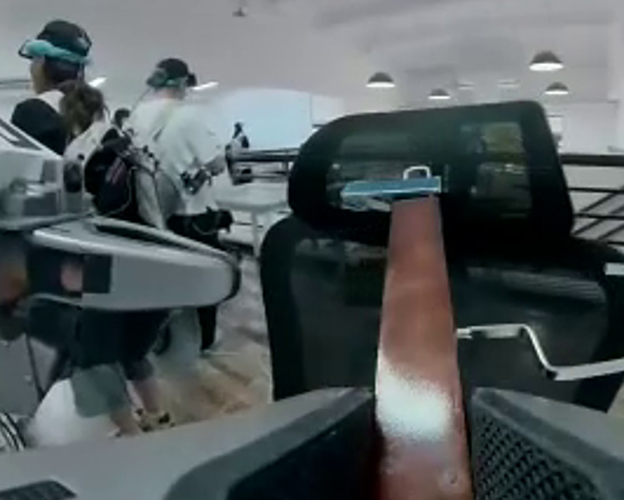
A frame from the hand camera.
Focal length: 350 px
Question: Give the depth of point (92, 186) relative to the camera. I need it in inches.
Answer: about 45.5 in

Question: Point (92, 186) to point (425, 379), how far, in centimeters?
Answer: about 131.4 cm

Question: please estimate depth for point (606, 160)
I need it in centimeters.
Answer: about 158.5 cm

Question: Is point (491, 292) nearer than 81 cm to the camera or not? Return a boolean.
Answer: true

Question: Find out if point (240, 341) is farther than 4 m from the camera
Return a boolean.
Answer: false

